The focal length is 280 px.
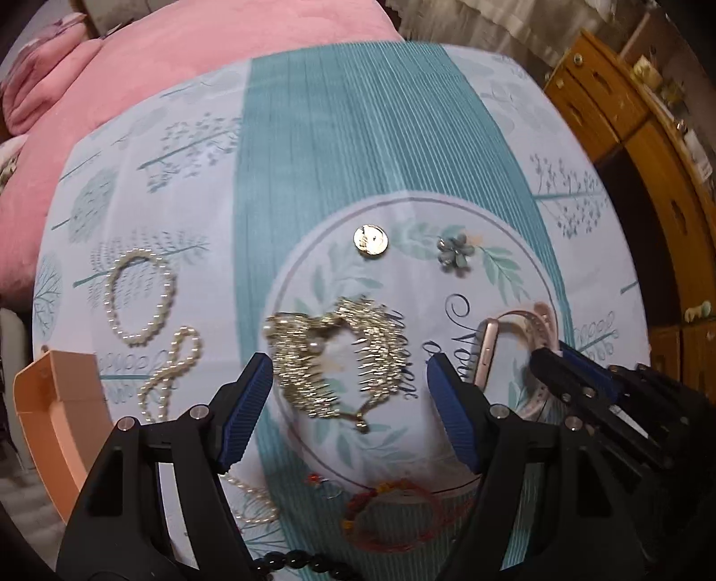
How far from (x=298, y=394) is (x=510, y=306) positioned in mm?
144

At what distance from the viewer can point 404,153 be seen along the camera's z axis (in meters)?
0.186

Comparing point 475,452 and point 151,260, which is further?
point 151,260

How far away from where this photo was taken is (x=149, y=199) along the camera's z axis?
0.572 ft

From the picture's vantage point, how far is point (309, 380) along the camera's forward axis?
146 millimetres

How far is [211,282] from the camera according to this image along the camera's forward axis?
0.521ft

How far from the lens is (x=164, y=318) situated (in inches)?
5.97

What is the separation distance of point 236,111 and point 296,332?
7.94 inches

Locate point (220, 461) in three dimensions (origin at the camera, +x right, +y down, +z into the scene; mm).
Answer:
(-38, 52, 60)

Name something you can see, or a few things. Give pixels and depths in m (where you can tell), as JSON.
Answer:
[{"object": "pink watch", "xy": [487, 352], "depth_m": 0.140}, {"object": "orange tray", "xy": [49, 402]}, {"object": "blue-green flower brooch", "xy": [454, 255], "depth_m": 0.167}, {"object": "red cord bracelet", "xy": [394, 513]}, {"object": "pearl bracelet", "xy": [138, 296]}, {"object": "gold comb", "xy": [339, 357], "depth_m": 0.150}]

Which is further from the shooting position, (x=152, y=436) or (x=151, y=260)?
(x=151, y=260)

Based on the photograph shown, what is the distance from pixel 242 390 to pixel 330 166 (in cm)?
15.4

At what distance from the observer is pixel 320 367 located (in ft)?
0.487

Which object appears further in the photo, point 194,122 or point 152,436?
point 194,122

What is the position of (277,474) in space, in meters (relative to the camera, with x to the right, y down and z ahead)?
(-0.044, 0.116, 0.131)

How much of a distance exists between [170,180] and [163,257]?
0.069 metres

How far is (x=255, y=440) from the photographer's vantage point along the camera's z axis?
0.136 m

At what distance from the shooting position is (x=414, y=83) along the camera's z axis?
8.32 inches
